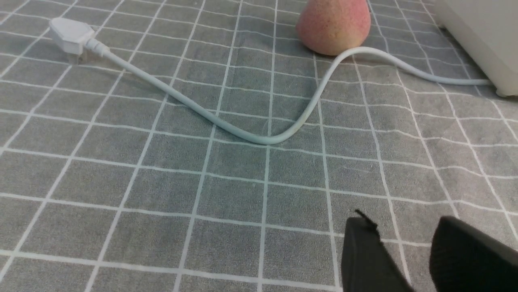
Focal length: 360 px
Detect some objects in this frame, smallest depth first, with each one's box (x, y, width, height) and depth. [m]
- white power cable: [50, 18, 442, 127], 0.324 m
- pink peach: [295, 0, 76, 56], 0.388 m
- white box: [435, 0, 83, 97], 0.417 m

